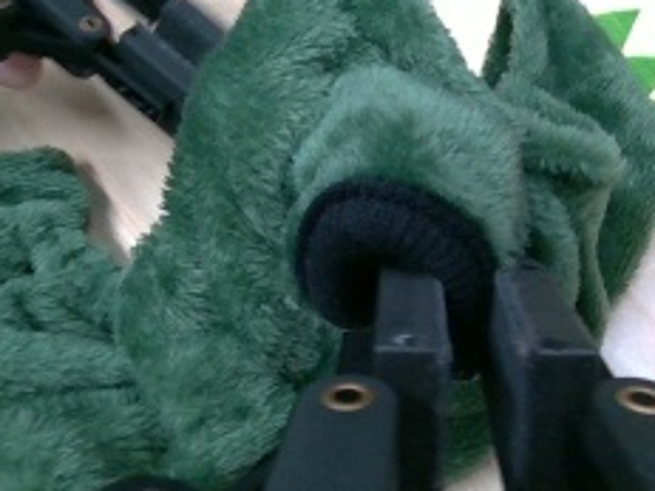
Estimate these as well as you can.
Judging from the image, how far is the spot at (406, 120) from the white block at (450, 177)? not found
